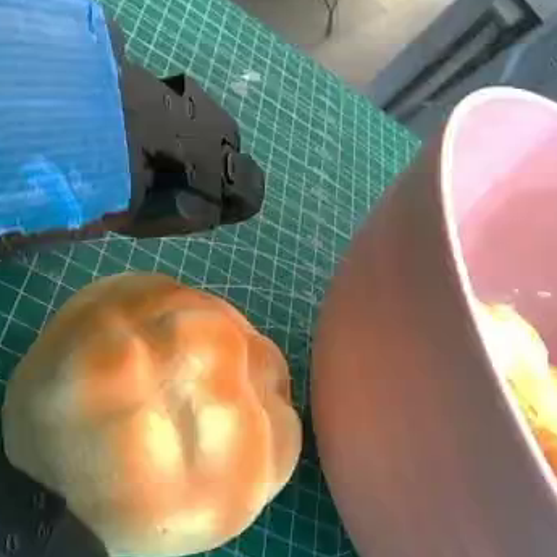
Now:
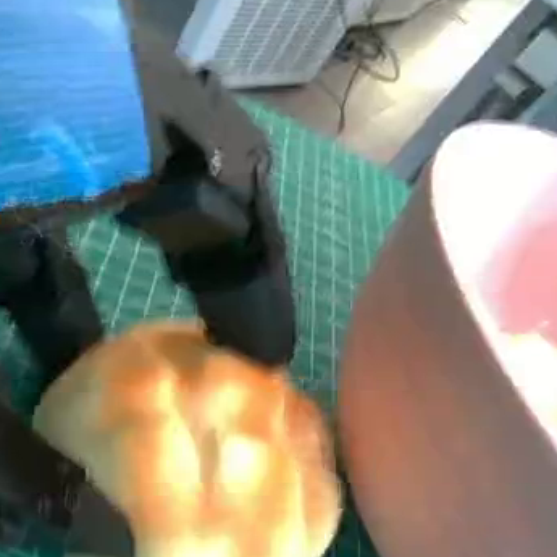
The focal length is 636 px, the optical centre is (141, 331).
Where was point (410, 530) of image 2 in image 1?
[377, 500]
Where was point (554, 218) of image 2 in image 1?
[544, 189]
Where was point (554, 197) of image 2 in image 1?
[548, 168]
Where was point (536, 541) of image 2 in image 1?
[497, 532]
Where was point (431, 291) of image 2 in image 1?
[432, 282]
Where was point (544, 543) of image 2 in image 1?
[504, 534]
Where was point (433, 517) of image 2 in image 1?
[402, 493]
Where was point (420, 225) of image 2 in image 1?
[428, 208]
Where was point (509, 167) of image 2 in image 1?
[512, 135]
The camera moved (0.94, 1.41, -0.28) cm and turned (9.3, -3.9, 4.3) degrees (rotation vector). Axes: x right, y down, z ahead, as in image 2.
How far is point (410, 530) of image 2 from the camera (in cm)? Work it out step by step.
Match in image 1: (377, 500)
Lens distortion: small
With the camera's turn undone = (377, 500) rotated by (-9.3, 3.9, -4.3) degrees = (461, 602)
Disparity in y = 602 − 530 = 72 px
Pixels from centre = 602 − 331 = 271 px
Depth = (focal length × move down − pixels from centre × move ahead) ÷ disparity = (636 × 1.41 − 271 × (-0.28)) ÷ 72 = (896.76 − (-75.88)) ÷ 72 = 972.64 ÷ 72 = 13.5 cm
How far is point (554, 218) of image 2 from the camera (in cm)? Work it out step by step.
Match in image 1: (544, 189)
Lens distortion: small
With the camera's turn undone = (544, 189) rotated by (-9.3, 3.9, -4.3) degrees = (587, 259)
Disparity in y = 259 − 218 = 41 px
Pixels from centre = 259 − 331 = -72 px
Depth = (focal length × move down − pixels from centre × move ahead) ÷ disparity = (636 × 1.41 − (-72) × (-0.28)) ÷ 41 = (896.76 − 20.16) ÷ 41 = 876.6 ÷ 41 = 21.4 cm
